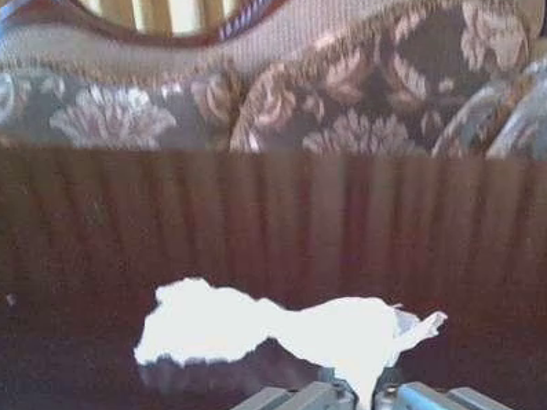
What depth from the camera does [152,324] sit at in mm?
284

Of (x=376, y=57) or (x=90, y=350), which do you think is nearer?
(x=90, y=350)

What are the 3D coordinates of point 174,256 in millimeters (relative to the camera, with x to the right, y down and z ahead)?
(-61, 33, 345)

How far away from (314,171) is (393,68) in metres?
0.94

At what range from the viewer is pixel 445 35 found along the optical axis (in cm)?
126.5

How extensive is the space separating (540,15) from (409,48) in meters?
0.45

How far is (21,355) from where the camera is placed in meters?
0.27

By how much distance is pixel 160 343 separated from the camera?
270 mm

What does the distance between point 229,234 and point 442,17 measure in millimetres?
1091

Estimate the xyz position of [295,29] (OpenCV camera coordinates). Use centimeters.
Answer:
(6.5, -48.2, 153.4)

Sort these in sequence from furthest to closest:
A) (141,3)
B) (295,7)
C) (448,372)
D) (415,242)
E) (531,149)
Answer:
(141,3), (295,7), (531,149), (415,242), (448,372)

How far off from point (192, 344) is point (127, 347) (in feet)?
0.11

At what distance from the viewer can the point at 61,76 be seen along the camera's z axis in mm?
1499

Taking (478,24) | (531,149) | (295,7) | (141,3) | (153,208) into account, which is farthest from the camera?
(141,3)

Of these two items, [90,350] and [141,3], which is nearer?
[90,350]

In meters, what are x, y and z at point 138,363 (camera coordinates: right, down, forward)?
(-0.064, 0.076, 0.260)

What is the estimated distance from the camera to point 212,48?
159.9 cm

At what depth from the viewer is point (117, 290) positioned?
0.31m

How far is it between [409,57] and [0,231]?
43.77 inches

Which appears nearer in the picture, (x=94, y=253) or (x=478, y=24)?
(x=94, y=253)

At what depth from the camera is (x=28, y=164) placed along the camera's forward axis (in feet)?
1.60

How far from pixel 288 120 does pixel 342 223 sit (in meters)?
1.02

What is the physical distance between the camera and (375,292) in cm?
30.1
